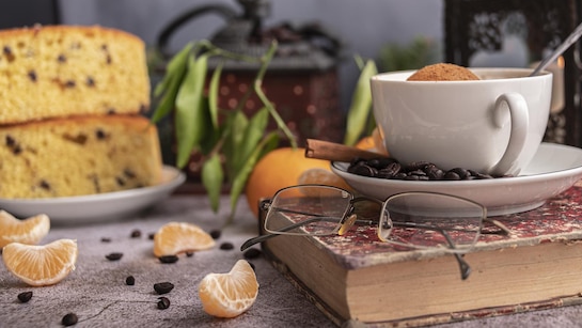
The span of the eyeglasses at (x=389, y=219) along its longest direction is 13.0 centimetres.
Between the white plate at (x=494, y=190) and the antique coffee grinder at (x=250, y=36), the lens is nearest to the white plate.
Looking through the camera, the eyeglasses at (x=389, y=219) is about 60.9 centimetres away.
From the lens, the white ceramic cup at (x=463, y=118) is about 63.6 centimetres away.
